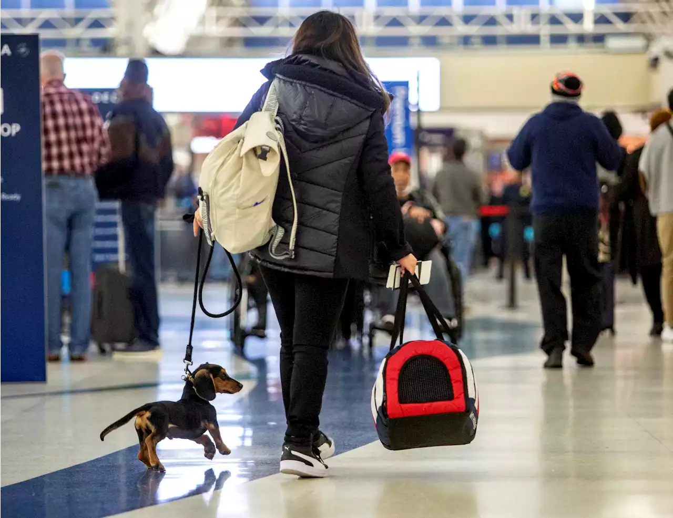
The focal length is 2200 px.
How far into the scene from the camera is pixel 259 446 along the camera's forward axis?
8195 mm

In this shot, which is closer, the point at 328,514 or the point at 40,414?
the point at 328,514

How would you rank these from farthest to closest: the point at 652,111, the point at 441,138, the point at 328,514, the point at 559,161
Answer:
the point at 441,138 → the point at 652,111 → the point at 559,161 → the point at 328,514

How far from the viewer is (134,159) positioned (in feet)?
44.6

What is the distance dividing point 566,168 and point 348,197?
5320 mm

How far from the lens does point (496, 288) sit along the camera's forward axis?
2928 cm

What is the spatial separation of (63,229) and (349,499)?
701cm

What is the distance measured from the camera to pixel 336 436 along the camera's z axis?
8641 mm

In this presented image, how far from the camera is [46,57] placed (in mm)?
13172

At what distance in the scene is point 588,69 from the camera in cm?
3131

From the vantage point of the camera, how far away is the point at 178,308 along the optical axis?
72.4 ft

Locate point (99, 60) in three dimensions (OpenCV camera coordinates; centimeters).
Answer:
(-192, -161, 1781)

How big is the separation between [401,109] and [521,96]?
14828mm

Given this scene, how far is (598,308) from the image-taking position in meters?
12.5

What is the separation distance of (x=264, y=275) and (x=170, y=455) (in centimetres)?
122

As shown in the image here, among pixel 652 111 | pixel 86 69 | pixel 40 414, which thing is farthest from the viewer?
pixel 652 111

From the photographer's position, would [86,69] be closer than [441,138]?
Yes

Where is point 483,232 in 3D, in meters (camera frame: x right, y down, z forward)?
(2.48, -0.45, 37.00)

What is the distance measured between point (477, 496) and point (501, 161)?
36174 millimetres

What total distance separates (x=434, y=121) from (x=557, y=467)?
3521 cm

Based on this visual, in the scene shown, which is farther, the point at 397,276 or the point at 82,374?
the point at 82,374

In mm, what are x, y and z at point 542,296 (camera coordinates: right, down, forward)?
(1160, 209, 12414)

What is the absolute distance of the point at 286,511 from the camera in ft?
20.6
